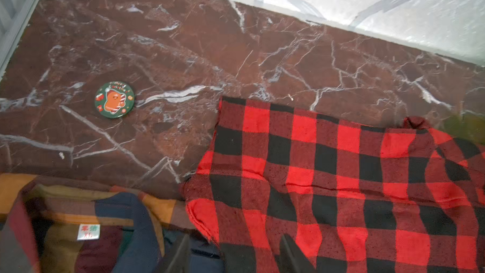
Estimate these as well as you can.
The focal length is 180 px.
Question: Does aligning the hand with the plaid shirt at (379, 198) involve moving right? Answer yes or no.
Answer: Yes

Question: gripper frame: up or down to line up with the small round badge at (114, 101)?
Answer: Up

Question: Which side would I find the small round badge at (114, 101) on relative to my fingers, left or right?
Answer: Left

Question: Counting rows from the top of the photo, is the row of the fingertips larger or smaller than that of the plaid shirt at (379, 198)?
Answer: Larger

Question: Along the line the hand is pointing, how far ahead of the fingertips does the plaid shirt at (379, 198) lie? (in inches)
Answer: About 5.5 in

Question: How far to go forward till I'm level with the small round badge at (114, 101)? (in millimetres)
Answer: About 178 mm

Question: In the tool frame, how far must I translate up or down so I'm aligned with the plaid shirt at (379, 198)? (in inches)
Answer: 3.9 in down

